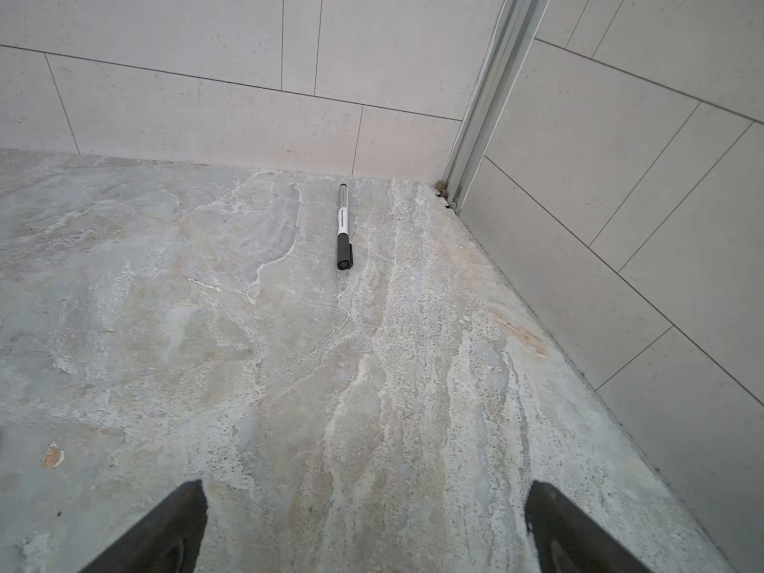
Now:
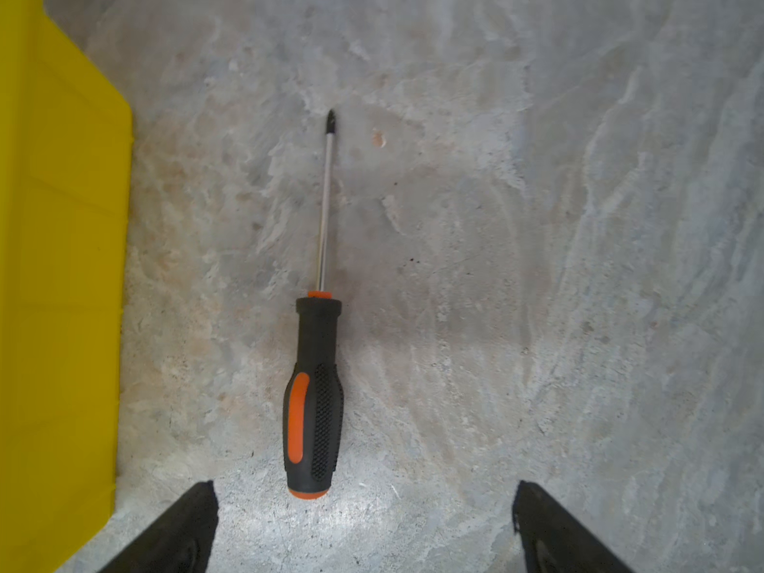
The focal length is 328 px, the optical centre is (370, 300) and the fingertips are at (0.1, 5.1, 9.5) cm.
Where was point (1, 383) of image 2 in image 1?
out of view
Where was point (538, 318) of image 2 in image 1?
out of view
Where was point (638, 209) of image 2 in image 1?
[396, 488]
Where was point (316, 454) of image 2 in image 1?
out of view
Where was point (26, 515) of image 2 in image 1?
out of view
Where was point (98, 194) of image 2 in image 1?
out of view
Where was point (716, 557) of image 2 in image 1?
out of view
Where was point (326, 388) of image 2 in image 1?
out of view
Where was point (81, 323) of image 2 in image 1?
out of view
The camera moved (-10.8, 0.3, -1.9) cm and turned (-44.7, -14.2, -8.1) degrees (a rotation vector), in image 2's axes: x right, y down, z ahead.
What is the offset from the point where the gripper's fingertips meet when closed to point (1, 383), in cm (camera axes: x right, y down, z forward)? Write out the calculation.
Match in image 1: out of view, so can't triangulate
Depth by eye ~ 11.2 cm
Right of the camera ~ -12.7 cm
Down from the camera ~ 2.6 cm
Offset = (right, down, depth) - fingertips = (-12.7, 2.6, 11.2) - (0.1, 5.1, 9.5) = (-12.8, -2.5, 1.7) cm
Is that point where the fingertips would close? no
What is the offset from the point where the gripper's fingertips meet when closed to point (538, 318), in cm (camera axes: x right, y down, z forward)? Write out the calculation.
Match in image 1: out of view, so can't triangulate
Depth by eye ~ 19.6 cm
Right of the camera = (x - centre x) * depth / focal length = (538 - 370) * 19.6 / 328 = 10.0 cm
Down from the camera = (y - centre y) * depth / focal length = (318 - 300) * 19.6 / 328 = 1.1 cm
Offset = (right, down, depth) - fingertips = (10.0, 1.1, 19.6) - (0.1, 5.1, 9.5) = (9.9, -4.0, 10.1) cm
Is that point where the fingertips would close? no
